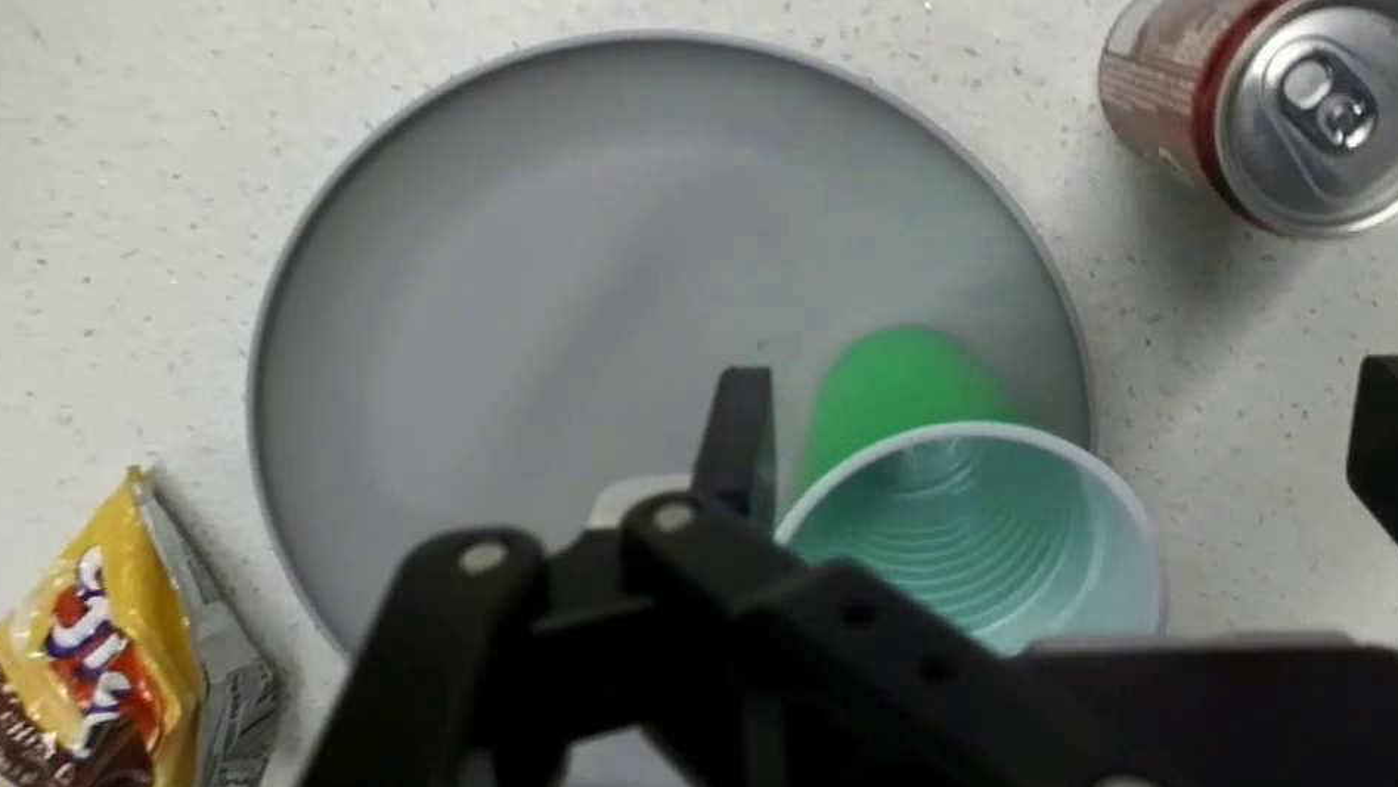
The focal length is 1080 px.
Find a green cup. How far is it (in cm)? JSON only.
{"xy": [907, 381], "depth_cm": 27.7}
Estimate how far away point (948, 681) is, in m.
0.081
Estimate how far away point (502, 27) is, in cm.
31.8
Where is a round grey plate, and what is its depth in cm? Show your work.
Location: (651, 211)
Opposite edges: (250, 402), (1003, 195)
Apparent size = √((1003 − 250)² + (402 − 195)²) = 781 px
Physical size ≈ 24.0 cm
Depth = focal length × physical size ÷ apparent size = 1080 × 24.0 ÷ 781 = 33.2 cm
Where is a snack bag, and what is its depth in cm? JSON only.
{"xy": [101, 713], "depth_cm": 31.8}
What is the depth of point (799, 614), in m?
0.090
